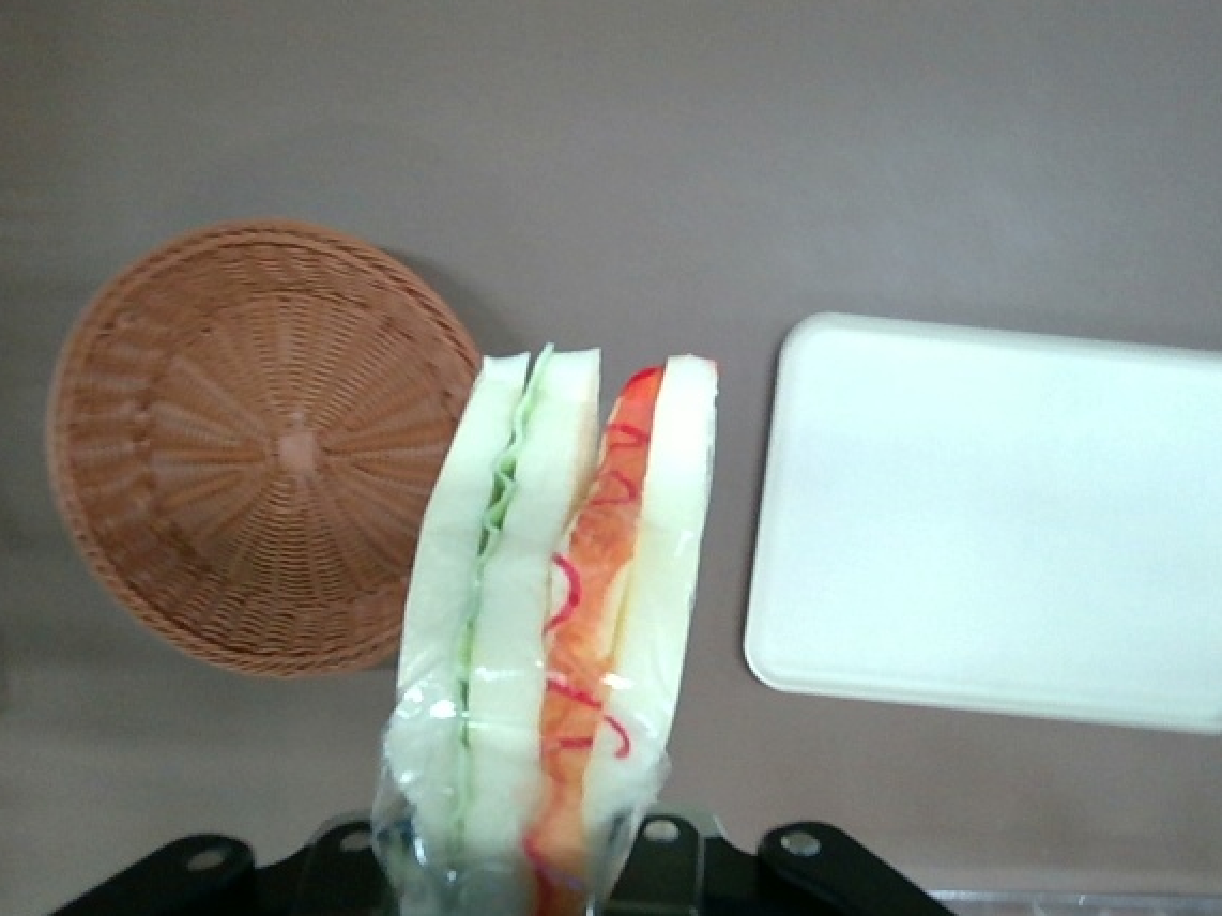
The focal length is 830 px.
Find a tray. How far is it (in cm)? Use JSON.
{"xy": [1036, 527], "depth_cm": 58.5}
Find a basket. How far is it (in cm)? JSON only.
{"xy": [247, 448], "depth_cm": 57.9}
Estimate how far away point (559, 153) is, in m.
0.553
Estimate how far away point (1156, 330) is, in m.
0.565
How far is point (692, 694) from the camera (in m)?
0.609
